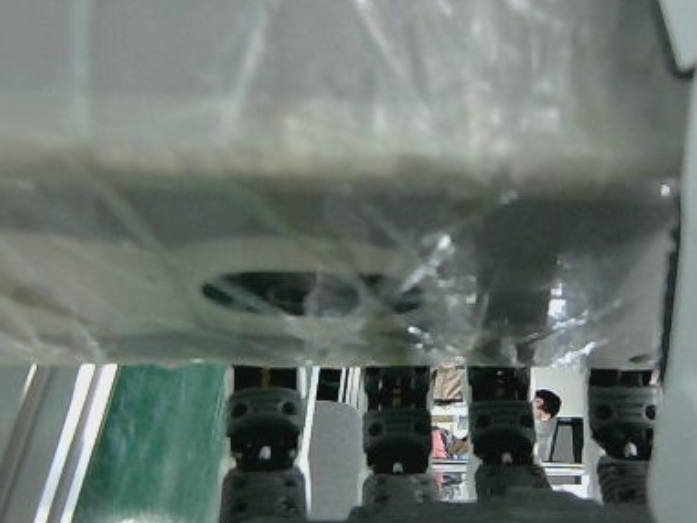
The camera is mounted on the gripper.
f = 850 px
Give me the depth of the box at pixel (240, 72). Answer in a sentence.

I'd say 9.1 centimeters.

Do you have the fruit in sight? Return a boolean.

false

